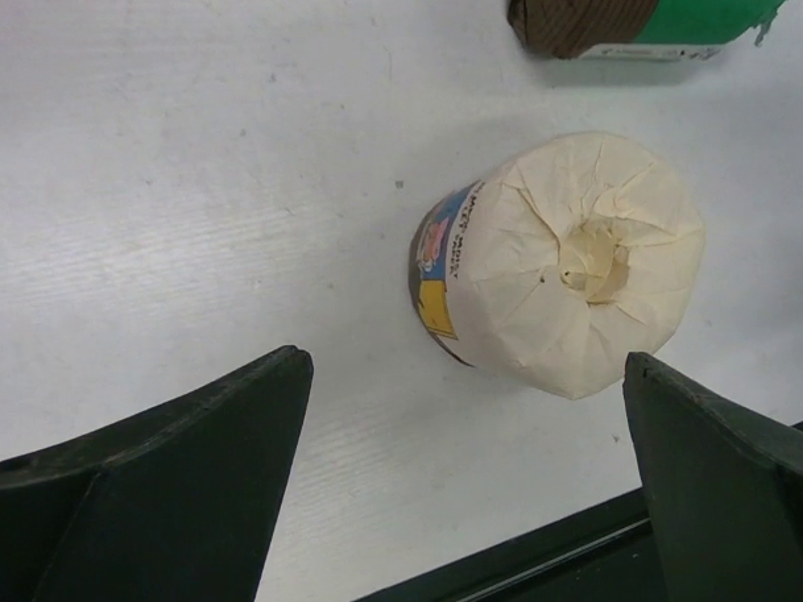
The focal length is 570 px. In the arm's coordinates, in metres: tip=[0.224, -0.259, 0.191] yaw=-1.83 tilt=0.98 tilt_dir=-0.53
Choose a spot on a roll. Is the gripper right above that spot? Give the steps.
Roll: pixel (648, 16)
Where the gripper would land: (356, 340)
Offset right in the image ~ 0.131 m
Offset up in the image ~ 0.169 m
Image right, in the arm's axes = (cos(yaw), sin(yaw)) = (cos(-1.83), sin(-1.83)) = (-0.256, -0.967)
Image up, in the arm's axes = (-sin(yaw), cos(yaw)) = (0.967, -0.256)
Move = offset right * image right + offset up * image up = 0.131 * (-0.256, -0.967) + 0.169 * (0.967, -0.256) = (0.130, -0.170) m
Target = tip + move = (0.224, -0.259) + (0.130, -0.170) = (0.354, -0.429) m
Distance to move = sqrt(0.130**2 + (-0.170)**2) = 0.214 m
Lined up (within 0.02 m)? 0.214 >= 0.02, so no
